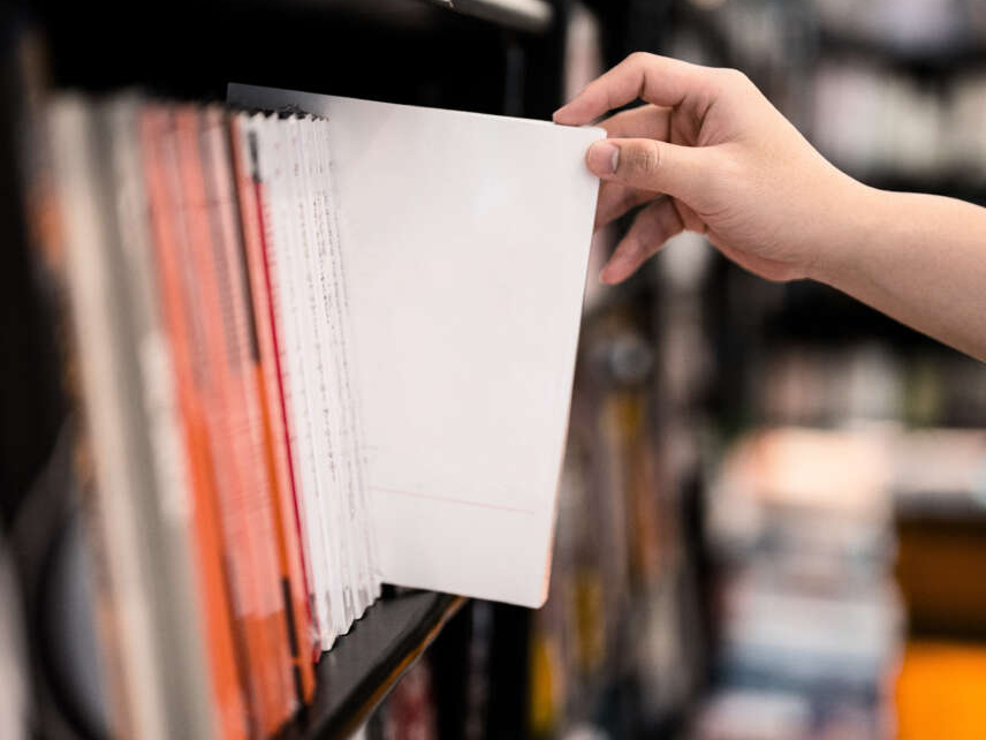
What's your best estimate of how long the white book at (456, 330) is in cm?
22cm
How long is the orange book at (244, 389) in cm?
23cm
